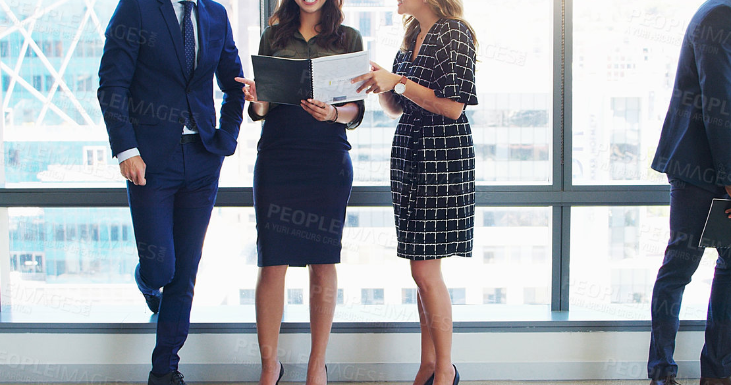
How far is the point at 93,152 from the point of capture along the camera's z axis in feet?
11.5

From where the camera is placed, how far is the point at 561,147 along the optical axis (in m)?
3.36

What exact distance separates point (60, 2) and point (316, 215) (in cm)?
137

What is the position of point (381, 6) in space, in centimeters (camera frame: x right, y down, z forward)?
(7, -74, 339)

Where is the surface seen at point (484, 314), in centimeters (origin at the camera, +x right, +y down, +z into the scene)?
(49, 50, 345)

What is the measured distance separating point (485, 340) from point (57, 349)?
170 cm

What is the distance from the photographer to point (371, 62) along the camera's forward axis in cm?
281

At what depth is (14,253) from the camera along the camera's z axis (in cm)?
361

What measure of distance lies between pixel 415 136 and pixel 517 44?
0.73 metres

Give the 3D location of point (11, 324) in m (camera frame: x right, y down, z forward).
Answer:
(-1.40, 0.52, 3.47)

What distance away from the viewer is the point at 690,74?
2906 millimetres

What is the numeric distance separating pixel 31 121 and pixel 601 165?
2306 mm

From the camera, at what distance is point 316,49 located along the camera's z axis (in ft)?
9.79

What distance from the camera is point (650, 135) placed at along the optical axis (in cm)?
339

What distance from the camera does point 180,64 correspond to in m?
3.02

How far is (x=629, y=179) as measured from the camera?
3400 millimetres

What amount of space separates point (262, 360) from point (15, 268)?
119 cm

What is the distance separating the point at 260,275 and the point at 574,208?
128 cm
